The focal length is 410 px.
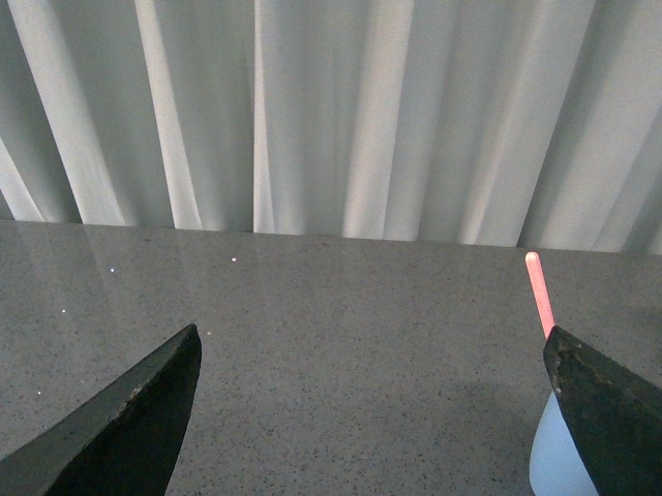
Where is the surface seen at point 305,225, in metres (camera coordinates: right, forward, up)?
(-0.041, 0.687, 0.047)

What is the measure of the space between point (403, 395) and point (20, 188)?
667 millimetres

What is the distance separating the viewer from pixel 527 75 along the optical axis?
518 mm

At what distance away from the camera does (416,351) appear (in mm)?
468

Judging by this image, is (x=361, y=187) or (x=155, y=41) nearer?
(x=155, y=41)

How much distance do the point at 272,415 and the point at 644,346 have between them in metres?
0.444

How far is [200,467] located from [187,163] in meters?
0.415

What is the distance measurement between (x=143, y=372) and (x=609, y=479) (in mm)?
92

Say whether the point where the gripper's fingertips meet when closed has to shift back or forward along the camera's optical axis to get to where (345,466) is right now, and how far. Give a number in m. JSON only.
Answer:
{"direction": "forward", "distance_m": 0.250}

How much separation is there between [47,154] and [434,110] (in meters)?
0.600

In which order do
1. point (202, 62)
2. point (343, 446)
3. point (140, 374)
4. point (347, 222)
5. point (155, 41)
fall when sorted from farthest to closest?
1. point (347, 222)
2. point (202, 62)
3. point (155, 41)
4. point (343, 446)
5. point (140, 374)

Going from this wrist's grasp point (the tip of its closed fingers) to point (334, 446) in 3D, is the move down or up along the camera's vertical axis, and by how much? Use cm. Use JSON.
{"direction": "down", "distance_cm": 15.1}

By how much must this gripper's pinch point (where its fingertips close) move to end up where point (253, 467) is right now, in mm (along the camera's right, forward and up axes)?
(-74, 246, -160)

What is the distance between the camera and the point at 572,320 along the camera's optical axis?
523mm

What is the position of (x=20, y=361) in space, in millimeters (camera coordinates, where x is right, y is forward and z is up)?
(-332, 438, -115)

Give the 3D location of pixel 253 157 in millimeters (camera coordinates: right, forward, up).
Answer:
(-118, 637, 149)

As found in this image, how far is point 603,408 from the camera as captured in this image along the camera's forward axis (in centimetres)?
7.9

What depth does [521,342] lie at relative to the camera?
48.7 cm

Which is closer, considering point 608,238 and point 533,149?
point 533,149

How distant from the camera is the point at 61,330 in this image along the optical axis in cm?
47.9

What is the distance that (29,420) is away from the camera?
379mm

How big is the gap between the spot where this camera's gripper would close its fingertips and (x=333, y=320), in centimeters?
41.2

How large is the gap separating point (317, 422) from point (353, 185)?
37.0 cm

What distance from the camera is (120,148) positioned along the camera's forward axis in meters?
0.627

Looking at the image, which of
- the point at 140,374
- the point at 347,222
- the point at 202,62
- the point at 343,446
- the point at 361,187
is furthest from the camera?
the point at 347,222

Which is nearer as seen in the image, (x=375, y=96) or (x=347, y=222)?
(x=375, y=96)

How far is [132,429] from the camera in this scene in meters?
0.070
